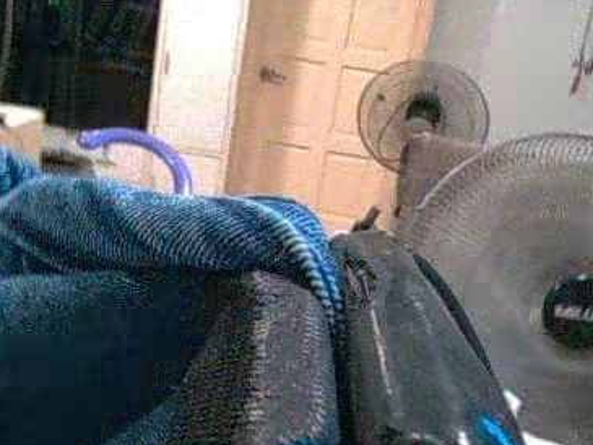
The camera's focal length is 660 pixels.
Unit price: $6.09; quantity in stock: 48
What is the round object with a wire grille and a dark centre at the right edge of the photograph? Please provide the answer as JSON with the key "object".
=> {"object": "fan"}
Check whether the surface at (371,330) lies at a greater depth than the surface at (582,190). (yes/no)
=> No.
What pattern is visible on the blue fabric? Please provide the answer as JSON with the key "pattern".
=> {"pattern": "striped"}
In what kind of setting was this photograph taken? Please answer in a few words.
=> Indoors, in a room
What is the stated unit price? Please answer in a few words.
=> $6.09
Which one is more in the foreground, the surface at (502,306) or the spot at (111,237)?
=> The spot at (111,237).
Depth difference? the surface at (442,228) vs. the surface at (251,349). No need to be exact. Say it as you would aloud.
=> Fifty-seven centimetres.
